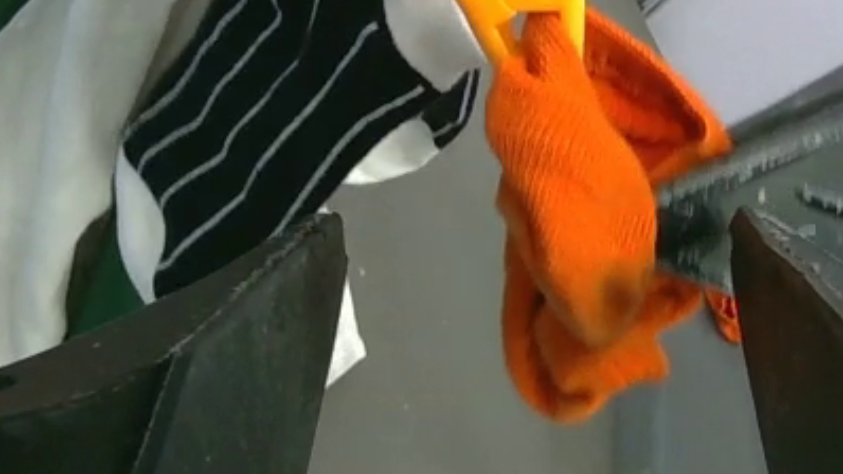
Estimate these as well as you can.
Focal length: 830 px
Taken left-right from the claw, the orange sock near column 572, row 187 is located 0.7 cm to the right.
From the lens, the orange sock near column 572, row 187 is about 14.5 cm away.
